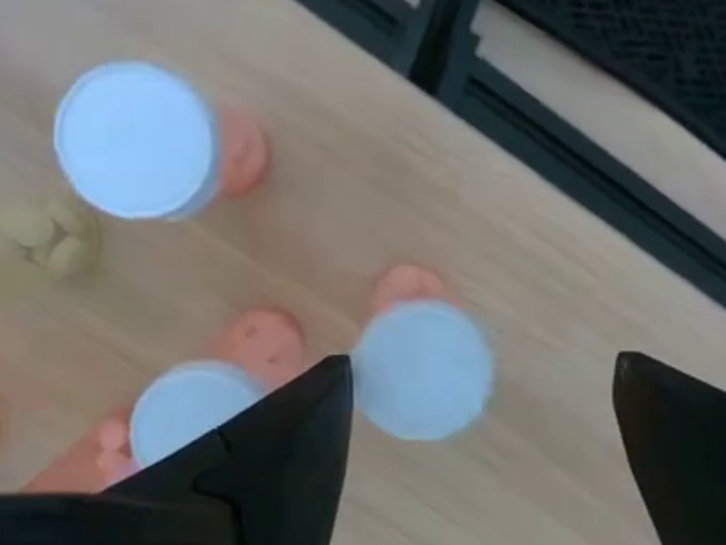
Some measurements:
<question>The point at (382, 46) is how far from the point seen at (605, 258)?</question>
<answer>Best guess: 0.091 m.</answer>
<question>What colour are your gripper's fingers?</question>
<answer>Black</answer>
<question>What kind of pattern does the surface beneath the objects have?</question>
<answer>Wood grain</answer>
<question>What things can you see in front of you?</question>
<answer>Three round-topped objects, orange-pink pieces, a yellowish lumpy item, a black frame</answer>
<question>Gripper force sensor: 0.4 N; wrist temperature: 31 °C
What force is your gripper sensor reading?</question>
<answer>The gripper force sensor reads 0.4 N.</answer>
